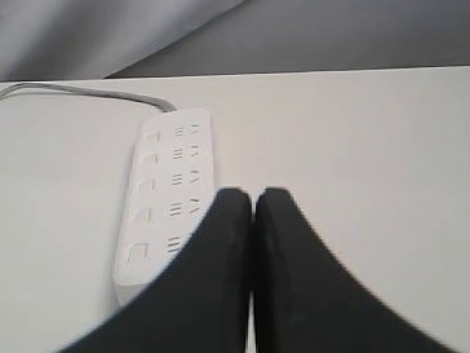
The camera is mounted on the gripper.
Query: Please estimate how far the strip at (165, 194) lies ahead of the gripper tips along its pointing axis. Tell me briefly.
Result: The strip at (165, 194) is 13.5 in ahead.
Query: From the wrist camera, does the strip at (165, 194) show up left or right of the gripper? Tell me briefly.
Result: For the strip at (165, 194), it's left.
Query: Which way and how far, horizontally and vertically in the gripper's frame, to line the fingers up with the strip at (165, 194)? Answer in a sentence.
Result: The gripper should go 2.4 in to the left and 7.1 in down.
